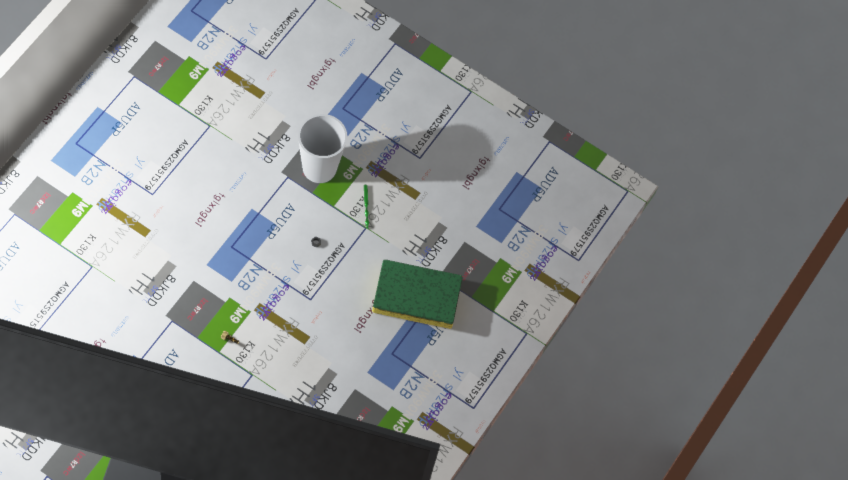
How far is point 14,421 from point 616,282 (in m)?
1.527

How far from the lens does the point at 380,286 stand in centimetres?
273.5

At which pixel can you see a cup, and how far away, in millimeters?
(321,146), 2817 millimeters

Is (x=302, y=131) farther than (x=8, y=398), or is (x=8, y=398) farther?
(x=302, y=131)

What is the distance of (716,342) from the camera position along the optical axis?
366.3cm

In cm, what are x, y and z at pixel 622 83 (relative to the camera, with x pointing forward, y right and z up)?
(387.0, 38.5, 30.4)

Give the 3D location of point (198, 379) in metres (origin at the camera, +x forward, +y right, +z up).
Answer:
(2.134, -0.241, -0.149)

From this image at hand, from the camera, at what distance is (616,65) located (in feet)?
12.748

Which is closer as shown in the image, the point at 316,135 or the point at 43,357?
the point at 43,357

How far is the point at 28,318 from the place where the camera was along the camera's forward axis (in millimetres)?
2697

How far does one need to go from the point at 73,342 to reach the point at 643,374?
1.681 metres

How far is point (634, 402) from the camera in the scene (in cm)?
360.0

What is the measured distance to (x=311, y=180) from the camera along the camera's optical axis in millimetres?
2817

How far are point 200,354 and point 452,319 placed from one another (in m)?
0.346

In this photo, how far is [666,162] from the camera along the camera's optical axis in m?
3.807

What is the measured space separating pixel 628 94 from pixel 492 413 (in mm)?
1307

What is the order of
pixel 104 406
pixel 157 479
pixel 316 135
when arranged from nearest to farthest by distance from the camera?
pixel 104 406 < pixel 157 479 < pixel 316 135

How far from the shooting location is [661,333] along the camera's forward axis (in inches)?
144.12
